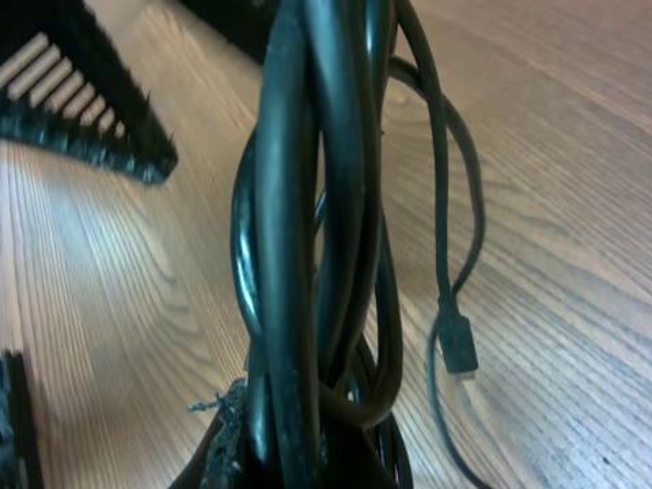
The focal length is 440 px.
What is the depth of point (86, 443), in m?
0.408
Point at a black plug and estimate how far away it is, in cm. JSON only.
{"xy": [455, 326], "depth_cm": 31.7}
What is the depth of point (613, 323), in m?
0.280
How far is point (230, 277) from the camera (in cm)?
41.5
